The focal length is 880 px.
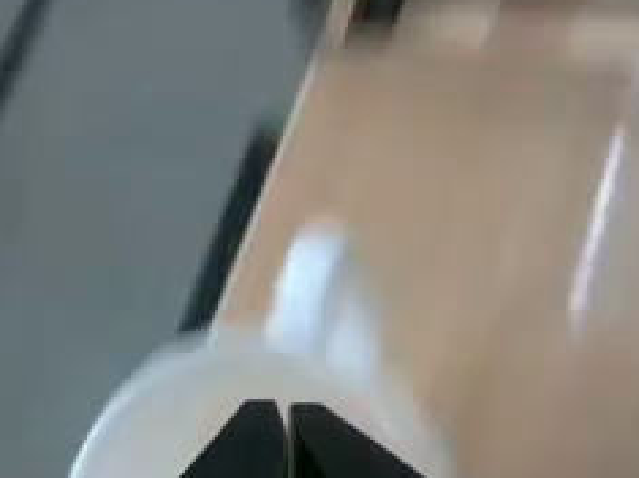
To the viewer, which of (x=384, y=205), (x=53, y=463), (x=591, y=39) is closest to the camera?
(x=384, y=205)

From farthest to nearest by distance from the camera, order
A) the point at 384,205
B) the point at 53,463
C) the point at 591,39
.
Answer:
the point at 53,463 > the point at 591,39 > the point at 384,205

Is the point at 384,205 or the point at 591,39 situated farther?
the point at 591,39

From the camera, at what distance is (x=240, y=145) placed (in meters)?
1.611

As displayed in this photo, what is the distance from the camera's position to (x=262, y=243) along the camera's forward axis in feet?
1.031

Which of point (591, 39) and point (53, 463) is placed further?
point (53, 463)

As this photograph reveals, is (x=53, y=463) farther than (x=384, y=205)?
Yes

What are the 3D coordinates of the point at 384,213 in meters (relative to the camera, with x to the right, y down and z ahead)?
(0.022, -0.009, 0.316)

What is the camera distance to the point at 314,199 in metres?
0.319

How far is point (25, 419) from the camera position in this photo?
147.9cm

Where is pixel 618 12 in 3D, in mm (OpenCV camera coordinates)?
(152, -117, 485)

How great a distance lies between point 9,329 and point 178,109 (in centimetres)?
52.7

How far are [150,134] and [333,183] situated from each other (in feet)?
4.622

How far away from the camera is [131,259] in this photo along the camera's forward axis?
1.568 metres

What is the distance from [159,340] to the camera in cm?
148.1

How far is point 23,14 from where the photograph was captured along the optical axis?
6.376 ft

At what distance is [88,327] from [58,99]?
21.13 inches

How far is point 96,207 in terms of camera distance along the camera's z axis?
5.375ft

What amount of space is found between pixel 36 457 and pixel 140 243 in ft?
1.382

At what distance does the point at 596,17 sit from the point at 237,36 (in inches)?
51.42

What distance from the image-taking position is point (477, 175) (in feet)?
1.088

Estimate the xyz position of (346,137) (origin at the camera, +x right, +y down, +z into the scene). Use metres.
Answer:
(0.009, -0.037, 0.329)

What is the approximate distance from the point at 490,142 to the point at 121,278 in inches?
51.00
